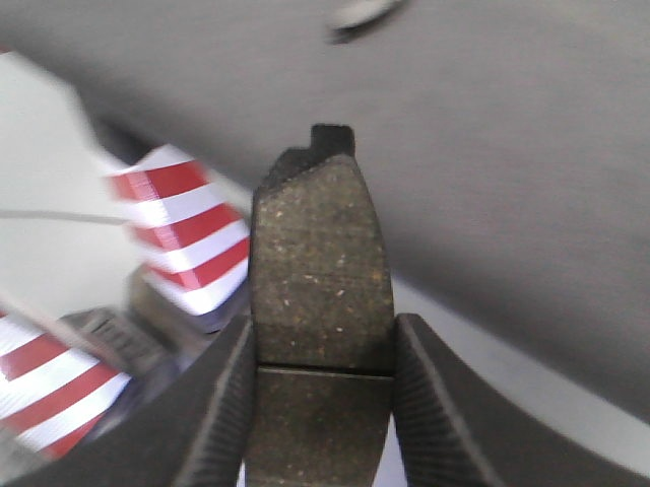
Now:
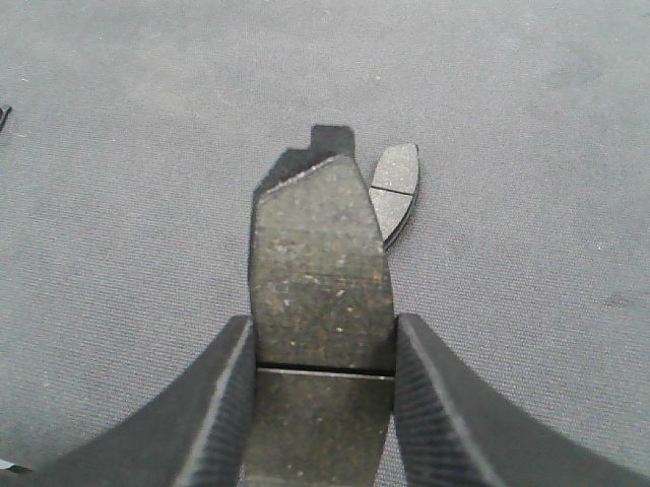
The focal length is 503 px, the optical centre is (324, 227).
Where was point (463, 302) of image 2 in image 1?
out of view
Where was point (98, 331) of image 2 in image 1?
[488, 174]
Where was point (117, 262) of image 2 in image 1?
[505, 125]
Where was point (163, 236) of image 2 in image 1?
[550, 115]
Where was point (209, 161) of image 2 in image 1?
[599, 62]
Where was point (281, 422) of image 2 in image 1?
moved
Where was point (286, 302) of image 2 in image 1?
moved
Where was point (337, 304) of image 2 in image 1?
moved
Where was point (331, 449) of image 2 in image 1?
moved
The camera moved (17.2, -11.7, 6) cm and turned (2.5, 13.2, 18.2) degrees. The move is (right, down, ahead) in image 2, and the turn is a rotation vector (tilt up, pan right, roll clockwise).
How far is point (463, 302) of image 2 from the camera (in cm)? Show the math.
Same point in image 1: out of view, so can't triangulate
Estimated depth ≈ 33.0 cm
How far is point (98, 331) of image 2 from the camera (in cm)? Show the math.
Same point in image 1: (488, 174)
Lens distortion: small
Without the rotation = (488, 174) rotated by (-2.5, -13.2, -18.2) degrees = (348, 169)
Shift in x = 348 - 98 = 250 px
Pixels from centre = 348 - 324 = 24 px
Depth = (focal length × move right - pixels from centre × move ahead) / shift = (503 × 17.2 - 24 × 6) / 250 = (8651.6 - 144) / 250 = 8507.6 / 250 = 34.0 cm
